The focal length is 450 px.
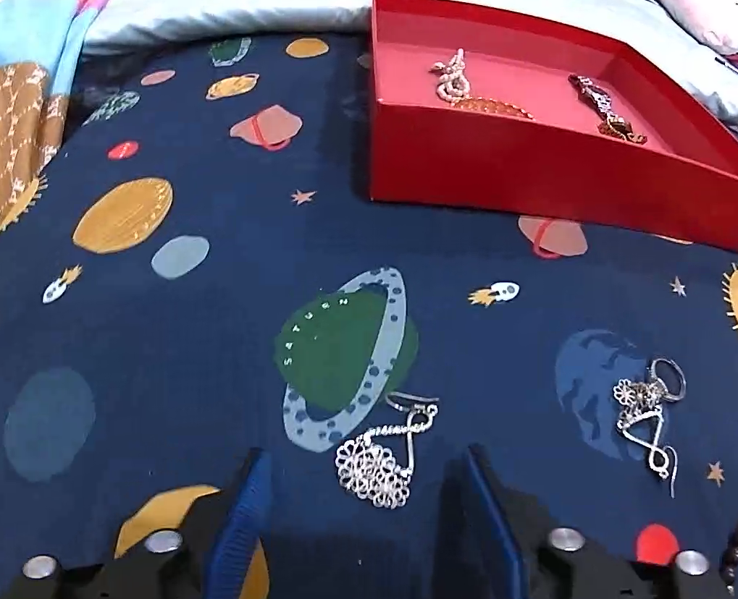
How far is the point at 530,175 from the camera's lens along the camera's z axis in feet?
0.589

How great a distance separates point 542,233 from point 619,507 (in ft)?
0.403

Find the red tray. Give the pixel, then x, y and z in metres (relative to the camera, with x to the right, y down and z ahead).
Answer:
(545, 173), at (0.076, -0.056, 0.178)

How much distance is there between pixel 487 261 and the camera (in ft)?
0.584

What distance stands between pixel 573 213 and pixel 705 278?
0.084 meters

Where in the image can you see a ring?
(673, 396)

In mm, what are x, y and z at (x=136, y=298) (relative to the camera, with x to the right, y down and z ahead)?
(-89, -2, 155)

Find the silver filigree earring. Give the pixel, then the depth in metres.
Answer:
[380,456], 0.123 metres

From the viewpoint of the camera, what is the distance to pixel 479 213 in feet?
0.646

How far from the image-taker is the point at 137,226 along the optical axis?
18.1 centimetres

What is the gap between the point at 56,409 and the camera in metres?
0.123

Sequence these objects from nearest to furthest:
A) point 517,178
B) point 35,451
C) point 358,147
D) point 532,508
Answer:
point 532,508 < point 35,451 < point 517,178 < point 358,147

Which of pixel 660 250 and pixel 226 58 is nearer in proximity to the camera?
pixel 660 250

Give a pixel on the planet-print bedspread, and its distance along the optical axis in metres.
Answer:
[190,332], 0.147 metres

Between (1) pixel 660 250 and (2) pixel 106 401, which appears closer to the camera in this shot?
(2) pixel 106 401

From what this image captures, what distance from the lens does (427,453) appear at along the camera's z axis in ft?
0.413

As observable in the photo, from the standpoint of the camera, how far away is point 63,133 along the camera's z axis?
282mm

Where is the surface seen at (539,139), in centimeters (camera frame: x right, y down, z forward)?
(6.9, -6.6, 16.4)

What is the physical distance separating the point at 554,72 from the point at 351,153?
248 millimetres

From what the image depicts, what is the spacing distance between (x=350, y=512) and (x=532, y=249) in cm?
13.2

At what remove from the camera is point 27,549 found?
0.091m
